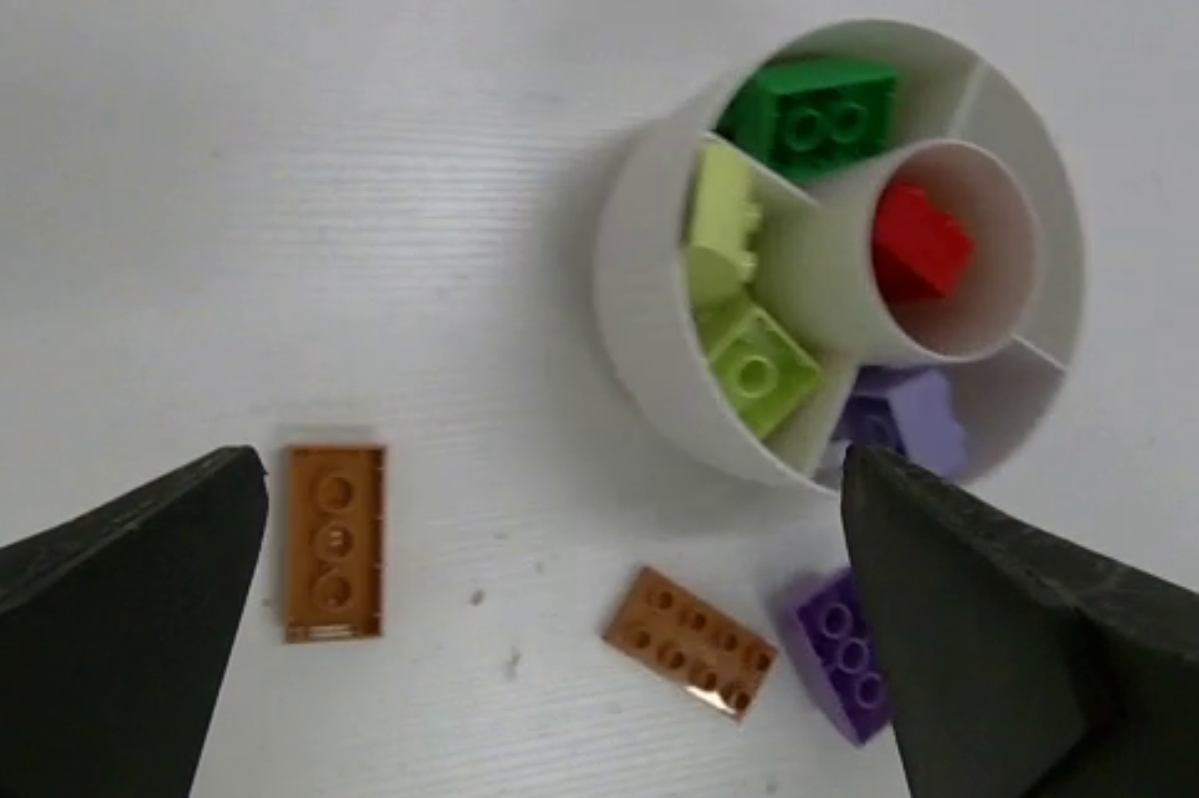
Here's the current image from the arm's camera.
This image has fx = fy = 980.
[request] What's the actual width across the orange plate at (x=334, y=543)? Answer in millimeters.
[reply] 30 mm
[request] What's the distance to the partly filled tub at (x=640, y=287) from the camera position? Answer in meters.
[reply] 0.287 m or so.
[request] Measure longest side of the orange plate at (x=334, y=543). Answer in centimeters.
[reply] Maybe 6.4 cm.
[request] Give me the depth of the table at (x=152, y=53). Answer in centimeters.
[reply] About 31.1 cm from the camera.
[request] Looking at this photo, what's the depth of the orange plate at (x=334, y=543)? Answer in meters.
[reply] The depth is 0.321 m.
